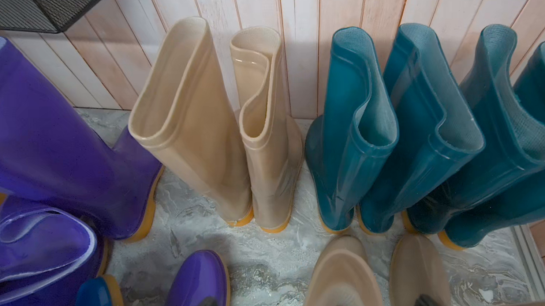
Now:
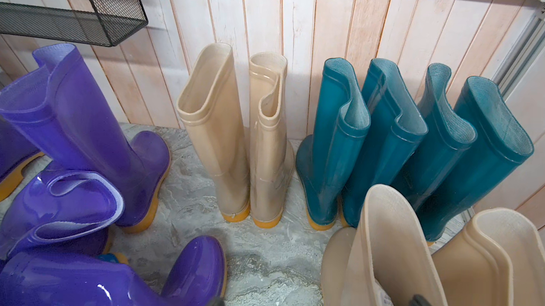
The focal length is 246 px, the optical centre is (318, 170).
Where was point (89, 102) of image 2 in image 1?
[38, 113]
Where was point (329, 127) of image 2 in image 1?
[341, 126]
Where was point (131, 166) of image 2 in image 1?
[114, 175]
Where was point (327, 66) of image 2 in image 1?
[336, 42]
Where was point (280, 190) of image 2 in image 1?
[287, 191]
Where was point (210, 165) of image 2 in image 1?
[193, 183]
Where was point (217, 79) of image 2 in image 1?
[186, 76]
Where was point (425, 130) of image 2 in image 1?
[479, 144]
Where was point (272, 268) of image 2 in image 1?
[282, 280]
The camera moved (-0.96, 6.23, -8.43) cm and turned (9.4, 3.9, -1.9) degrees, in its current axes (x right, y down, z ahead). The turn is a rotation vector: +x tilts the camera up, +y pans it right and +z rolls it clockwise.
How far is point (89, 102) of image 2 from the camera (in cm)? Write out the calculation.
In image 1: (38, 113)
Lens distortion: small
With the camera's turn undone = (38, 113) rotated by (-9.4, -3.9, 1.9) degrees = (7, 141)
Parallax in x = 7 − 89 = -82 px
Pixels from centre = 7 − 318 = -311 px
Depth = (focal length × move right − pixels from centre × move ahead) ÷ parallax = (246 × (-0.96) − (-311) × (-8.43)) ÷ (-82) = (-236.16 − 2621.73) ÷ (-82) = -2857.89 ÷ (-82) = 34.9 cm
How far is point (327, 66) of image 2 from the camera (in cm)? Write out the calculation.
In image 1: (336, 42)
Lens distortion: small, but non-square pixels can throw off triangulation
Depth ≈ 37.1 cm
